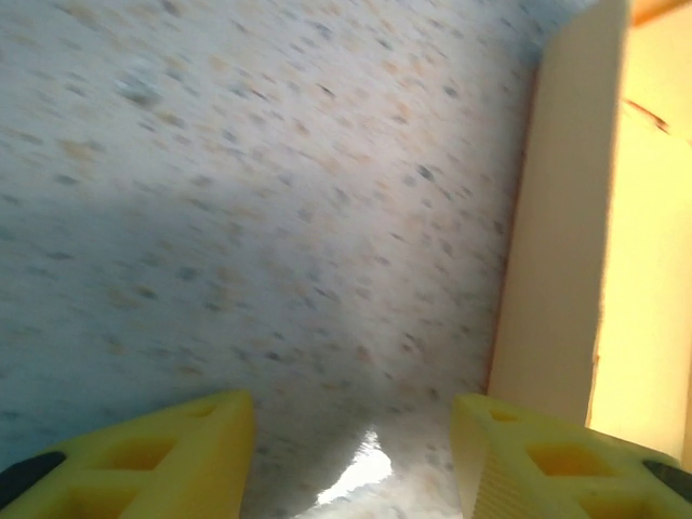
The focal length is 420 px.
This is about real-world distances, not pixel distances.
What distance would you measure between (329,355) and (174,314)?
37 millimetres

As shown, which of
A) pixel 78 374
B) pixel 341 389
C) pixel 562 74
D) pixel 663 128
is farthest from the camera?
pixel 663 128

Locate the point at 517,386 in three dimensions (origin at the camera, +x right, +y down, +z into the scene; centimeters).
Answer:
(4.6, 3.4, 11.3)

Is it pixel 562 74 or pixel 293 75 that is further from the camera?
pixel 562 74

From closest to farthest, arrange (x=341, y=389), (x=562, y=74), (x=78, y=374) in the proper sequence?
1. (x=78, y=374)
2. (x=341, y=389)
3. (x=562, y=74)

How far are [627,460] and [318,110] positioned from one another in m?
0.093

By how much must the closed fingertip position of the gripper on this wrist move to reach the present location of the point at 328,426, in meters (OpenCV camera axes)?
(-0.006, 0.007, 0.010)

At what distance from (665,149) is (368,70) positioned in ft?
0.401

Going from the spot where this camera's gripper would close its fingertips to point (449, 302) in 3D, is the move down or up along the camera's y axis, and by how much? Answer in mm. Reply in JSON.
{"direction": "up", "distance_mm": 22}

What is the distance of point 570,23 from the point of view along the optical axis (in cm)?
12.8

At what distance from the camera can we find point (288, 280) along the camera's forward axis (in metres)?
0.100

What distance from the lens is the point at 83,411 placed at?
83 millimetres

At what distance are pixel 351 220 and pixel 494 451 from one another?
0.062 m

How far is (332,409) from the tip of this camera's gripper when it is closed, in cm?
1.2

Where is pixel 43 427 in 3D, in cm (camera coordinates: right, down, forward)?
(-5.8, 3.2, 8.0)

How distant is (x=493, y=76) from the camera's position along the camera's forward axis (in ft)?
0.420

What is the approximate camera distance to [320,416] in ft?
0.336

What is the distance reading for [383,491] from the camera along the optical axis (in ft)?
0.356

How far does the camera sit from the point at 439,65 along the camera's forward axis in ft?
0.394

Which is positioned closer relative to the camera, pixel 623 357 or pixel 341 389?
pixel 341 389

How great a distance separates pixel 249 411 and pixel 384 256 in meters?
0.050

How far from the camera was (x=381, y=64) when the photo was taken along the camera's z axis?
0.368 ft

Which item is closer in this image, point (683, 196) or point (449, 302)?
point (449, 302)

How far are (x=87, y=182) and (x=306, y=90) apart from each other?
0.176 feet

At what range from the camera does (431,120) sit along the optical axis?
11.8 cm

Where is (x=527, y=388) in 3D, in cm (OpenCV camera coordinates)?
(4.7, 3.4, 11.0)

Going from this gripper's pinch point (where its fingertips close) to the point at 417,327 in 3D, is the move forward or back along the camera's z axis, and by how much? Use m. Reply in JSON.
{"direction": "forward", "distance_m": 0.021}
